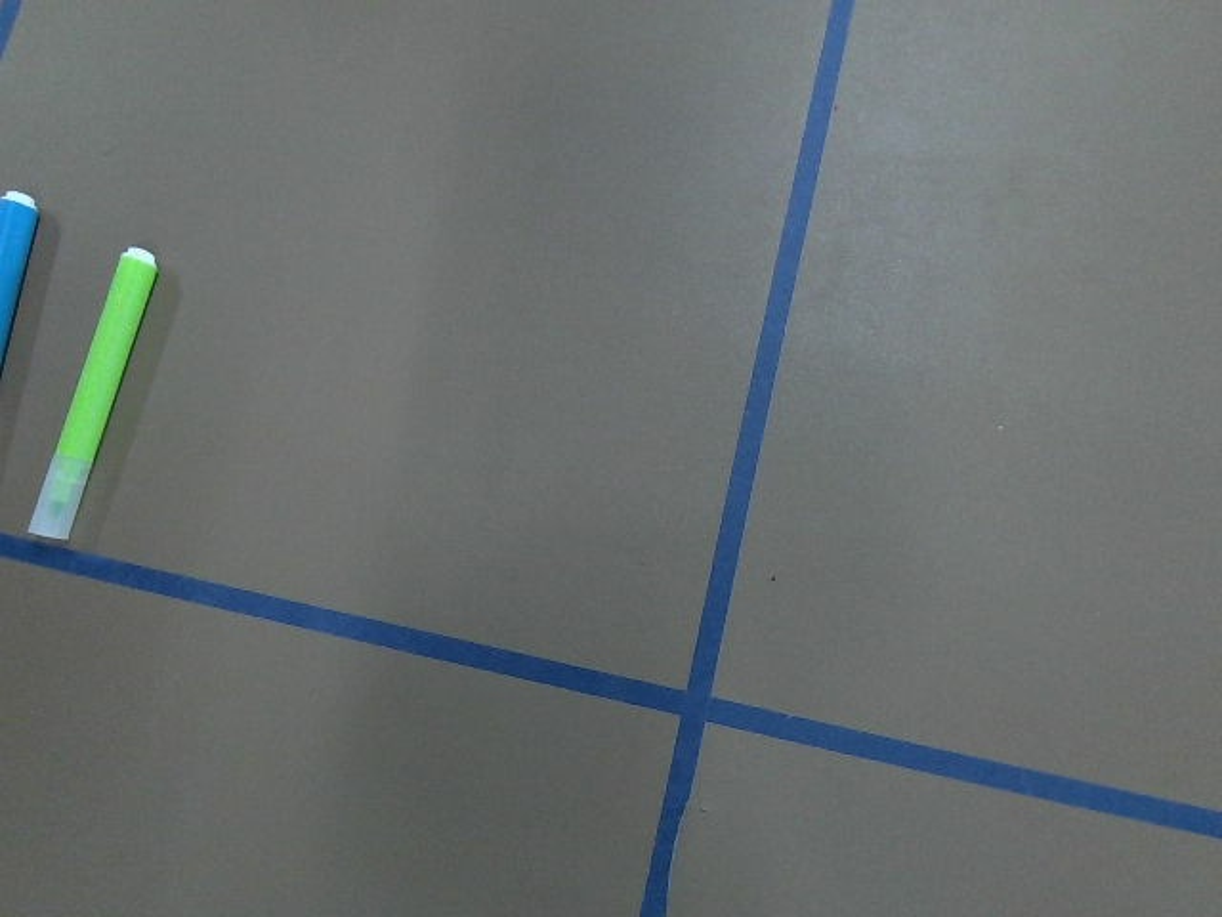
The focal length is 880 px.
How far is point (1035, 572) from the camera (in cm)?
36.2
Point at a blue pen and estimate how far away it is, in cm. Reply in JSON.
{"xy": [18, 268], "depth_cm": 40.1}
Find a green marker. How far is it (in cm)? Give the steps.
Position in the image: (105, 383)
Opposite edges: (47, 537), (143, 251)
Size in pixels = sqrt((143 - 47)^2 + (537 - 251)^2) = 302 px
True size ≈ 13.2 cm
Distance = focal length * true size / size in pixels = 880 * 13.2 / 302 = 38.5 cm
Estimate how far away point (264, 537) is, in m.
0.382
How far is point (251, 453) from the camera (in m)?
0.388
